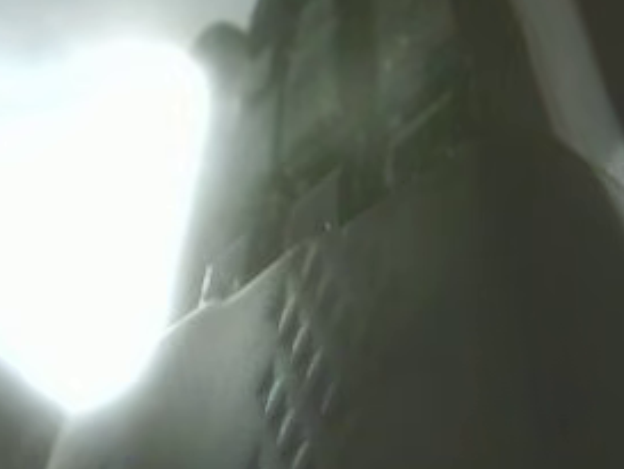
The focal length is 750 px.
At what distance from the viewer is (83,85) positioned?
1.368 feet

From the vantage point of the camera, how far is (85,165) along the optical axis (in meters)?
0.452

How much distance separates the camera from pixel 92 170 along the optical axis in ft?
1.488

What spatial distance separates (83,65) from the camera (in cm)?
40.9

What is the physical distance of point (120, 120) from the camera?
1.401 feet
